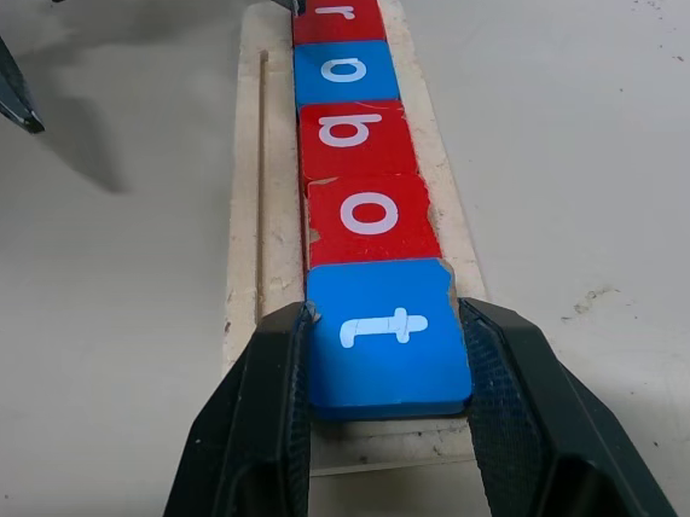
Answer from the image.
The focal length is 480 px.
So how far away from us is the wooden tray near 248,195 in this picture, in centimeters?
Approx. 13.2 cm.
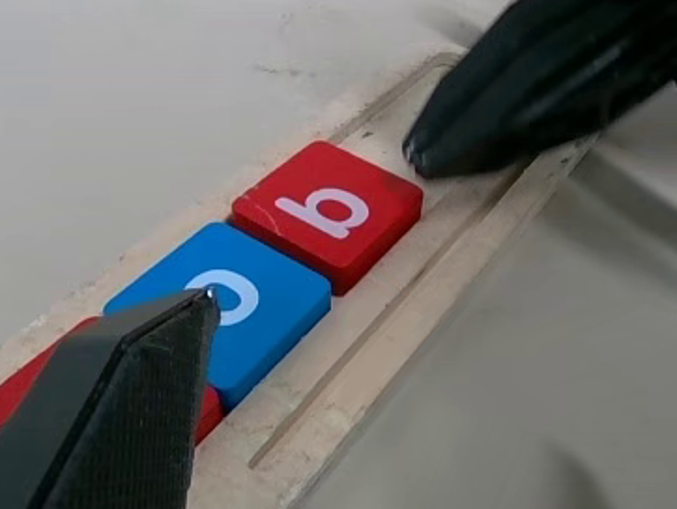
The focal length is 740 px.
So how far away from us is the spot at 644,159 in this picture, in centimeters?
Approx. 18.7 cm.
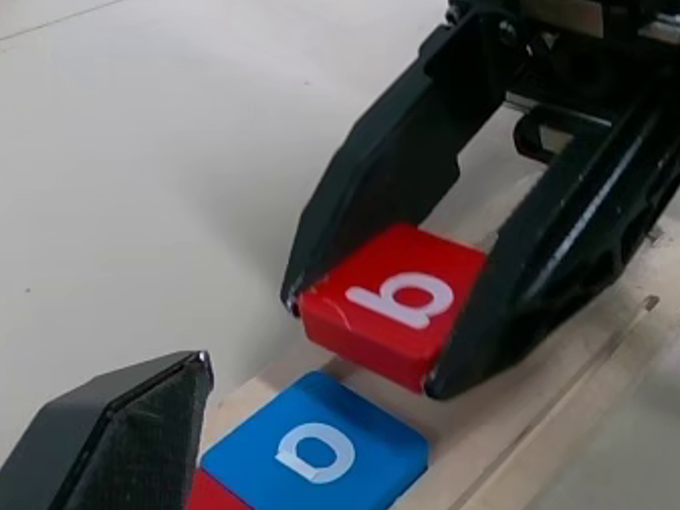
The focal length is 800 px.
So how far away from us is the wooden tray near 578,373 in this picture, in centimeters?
Approx. 16.0 cm.
